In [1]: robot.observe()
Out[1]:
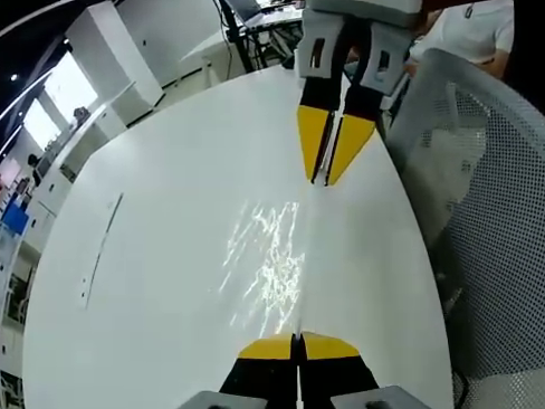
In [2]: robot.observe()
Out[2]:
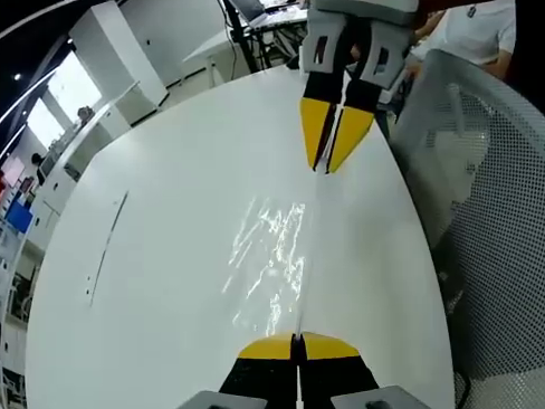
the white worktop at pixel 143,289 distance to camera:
32 centimeters.
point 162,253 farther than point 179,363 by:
12 centimeters.
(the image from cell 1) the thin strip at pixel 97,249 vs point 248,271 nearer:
Point 248,271.
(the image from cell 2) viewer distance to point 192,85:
371 centimeters.
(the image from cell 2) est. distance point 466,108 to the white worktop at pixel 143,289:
50 centimeters.
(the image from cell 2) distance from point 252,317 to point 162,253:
19 centimeters.
